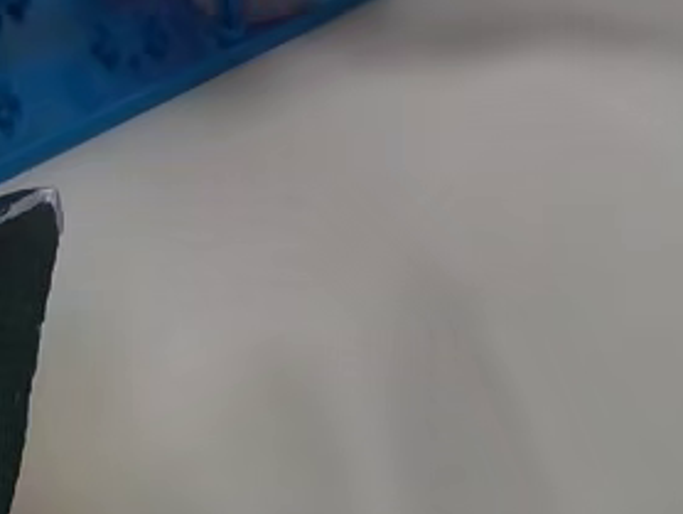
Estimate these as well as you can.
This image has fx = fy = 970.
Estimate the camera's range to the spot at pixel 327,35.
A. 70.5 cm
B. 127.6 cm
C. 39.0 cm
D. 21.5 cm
D
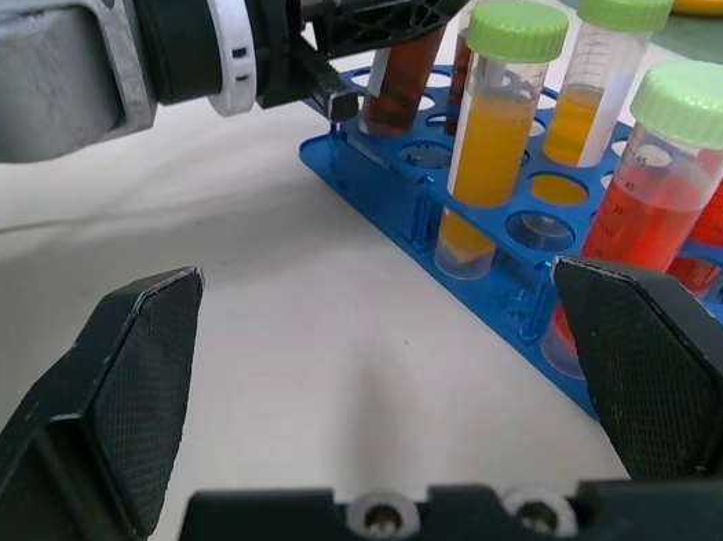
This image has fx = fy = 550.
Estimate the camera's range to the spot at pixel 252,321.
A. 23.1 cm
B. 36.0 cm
A
